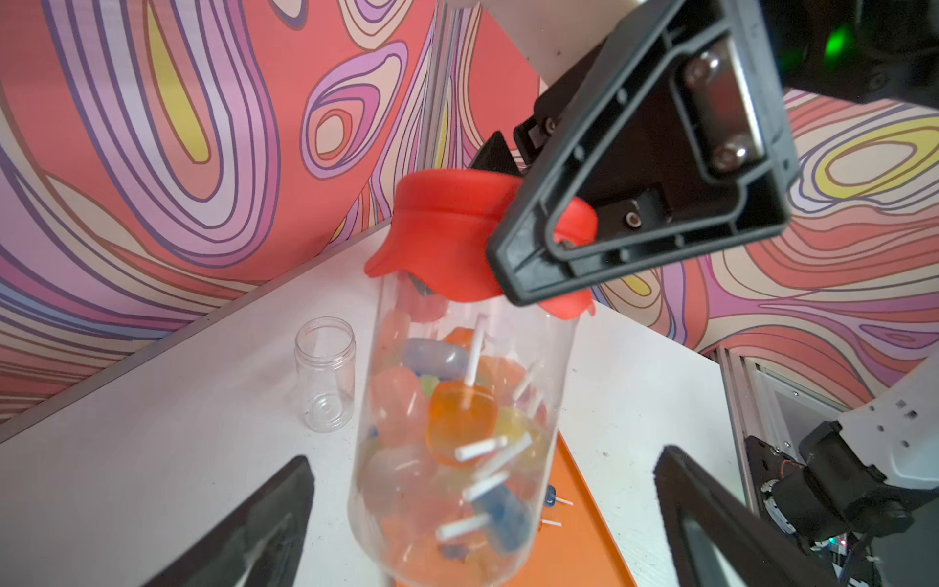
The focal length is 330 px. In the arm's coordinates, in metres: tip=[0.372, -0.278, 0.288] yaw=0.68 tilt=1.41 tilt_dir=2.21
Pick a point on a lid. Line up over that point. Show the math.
Lid: at (451, 204)
Spot straight below the gripper: (471, 474)
Gap right in the picture ~ -0.020 m
Gap up in the picture ~ 0.031 m
Picture right, in the arm's axes = (cos(yaw), sin(yaw)) = (cos(0.68), sin(0.68)) = (0.778, 0.629)
Picture up, in the arm's axes = (-sin(yaw), cos(yaw)) = (-0.629, 0.778)
Move = gap right * picture right + gap up * picture up = -0.020 * (0.778, 0.629) + 0.031 * (-0.629, 0.778) = (-0.035, 0.012) m
Target = tip + move = (0.372, -0.278) + (-0.035, 0.012) = (0.337, -0.266) m
Length of the move = sqrt((-0.035)**2 + 0.012**2) = 0.037 m
Already lined up (within 0.02 m)? 0.037 >= 0.02, so no
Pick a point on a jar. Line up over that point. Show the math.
Jar: at (467, 363)
Spot straight below the gripper: (471, 474)
Gap right in the picture ~ -0.008 m
Gap up in the picture ~ 0.013 m
Picture right, in the arm's axes = (cos(yaw), sin(yaw)) = (cos(0.68), sin(0.68)) = (0.778, 0.629)
Picture up, in the arm's axes = (-sin(yaw), cos(yaw)) = (-0.629, 0.778)
Move = gap right * picture right + gap up * picture up = -0.008 * (0.778, 0.629) + 0.013 * (-0.629, 0.778) = (-0.014, 0.005) m
Target = tip + move = (0.372, -0.278) + (-0.014, 0.005) = (0.358, -0.273) m
Length of the move = sqrt((-0.014)**2 + 0.005**2) = 0.015 m
Already lined up (within 0.02 m)? 0.015 < 0.02, so yes
